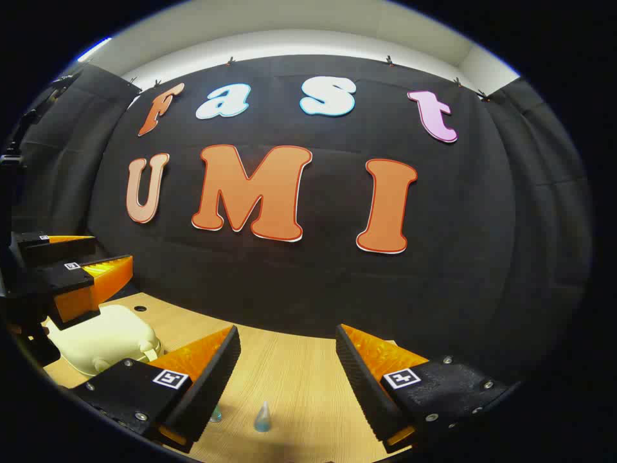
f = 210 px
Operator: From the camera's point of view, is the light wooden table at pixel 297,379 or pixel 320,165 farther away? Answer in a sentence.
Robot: Of the pair pixel 320,165 and the light wooden table at pixel 297,379, the one farther out is pixel 320,165.
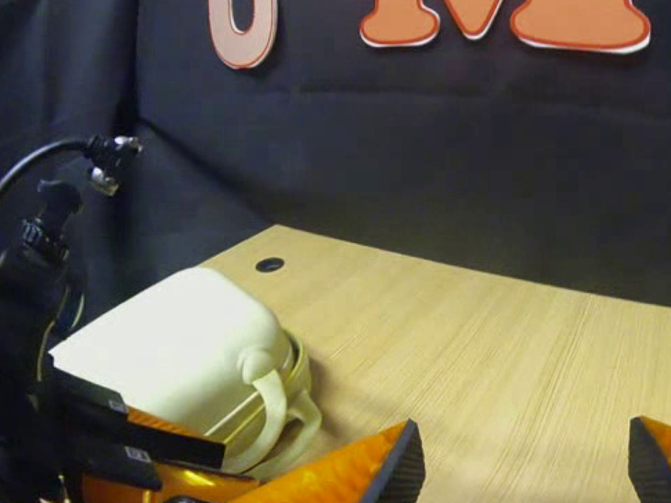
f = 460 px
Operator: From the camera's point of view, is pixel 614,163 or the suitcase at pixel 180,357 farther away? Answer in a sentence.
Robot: Of the pair the suitcase at pixel 180,357 and pixel 614,163, the one farther out is pixel 614,163.
